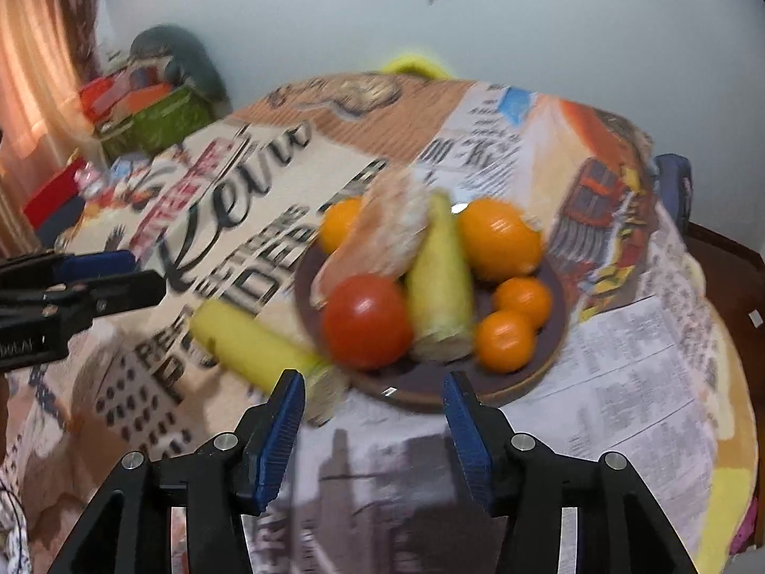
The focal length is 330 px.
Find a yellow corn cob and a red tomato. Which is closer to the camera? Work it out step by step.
Yellow corn cob: pixel (436, 288), depth ≈ 17.6 cm
Red tomato: pixel (365, 321), depth ≈ 15.3 cm
Comparison: 15.3 < 17.6
Answer: red tomato
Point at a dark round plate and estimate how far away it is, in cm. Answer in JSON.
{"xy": [532, 370], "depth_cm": 16.6}
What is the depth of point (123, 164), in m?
0.523
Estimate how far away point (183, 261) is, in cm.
27.6
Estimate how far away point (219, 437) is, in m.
0.074
